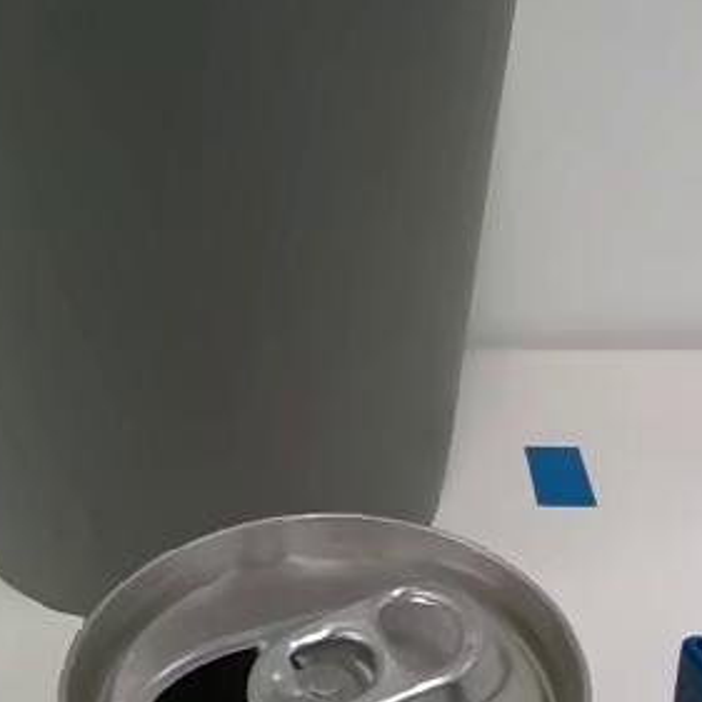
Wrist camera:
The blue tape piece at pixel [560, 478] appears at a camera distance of 32.9 cm.
